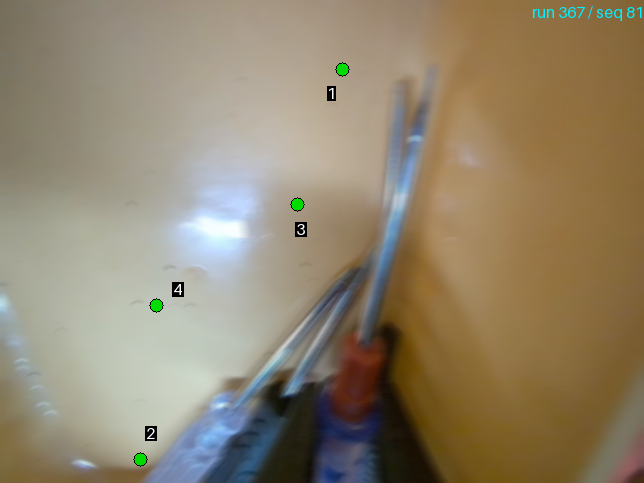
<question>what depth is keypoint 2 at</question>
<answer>12.1 centimeters.</answer>
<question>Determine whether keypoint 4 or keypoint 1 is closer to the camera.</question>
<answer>Keypoint 1.</answer>
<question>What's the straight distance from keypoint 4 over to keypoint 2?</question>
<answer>7.1 centimeters.</answer>
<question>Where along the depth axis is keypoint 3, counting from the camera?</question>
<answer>9.0 centimeters.</answer>
